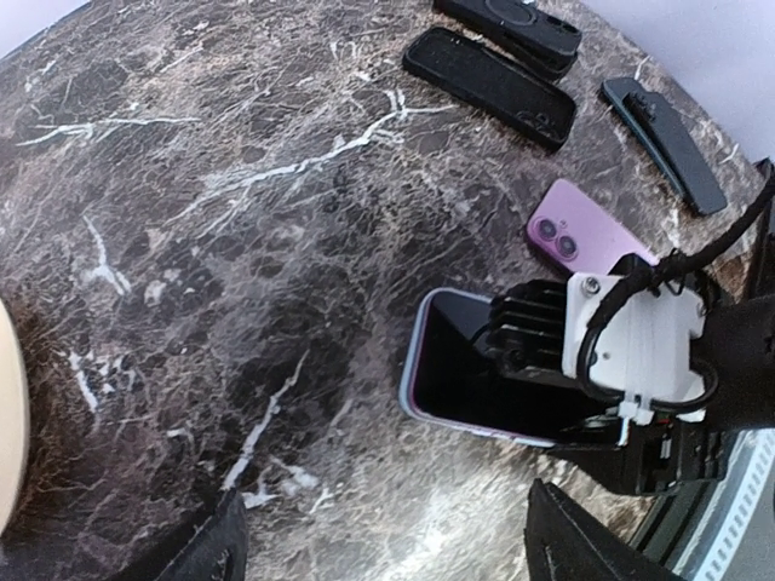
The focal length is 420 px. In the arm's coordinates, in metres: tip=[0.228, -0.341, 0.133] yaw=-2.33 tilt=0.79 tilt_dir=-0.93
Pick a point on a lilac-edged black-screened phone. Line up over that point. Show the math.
Lilac-edged black-screened phone: pixel (466, 364)
Spot straight below the gripper: (346, 475)
Error right in the image ≈ 0.064 m
Error up in the image ≈ 0.058 m
Image right, in the arm's axes = (cos(yaw), sin(yaw)) = (cos(-2.33), sin(-2.33)) = (-0.688, -0.725)
Image up, in the arm's axes = (-sin(yaw), cos(yaw)) = (0.725, -0.688)
Move = error right × image right + error up × image up = 0.064 × (-0.688, -0.725) + 0.058 × (0.725, -0.688) = (-0.002, -0.086) m
Goal = tip + move = (0.228, -0.341) + (-0.002, -0.086) = (0.226, -0.427) m
Length of the move = √((-0.002)² + (-0.086)²) = 0.086 m
Already lined up (within 0.02 m)? 0.086 ≥ 0.02, so no
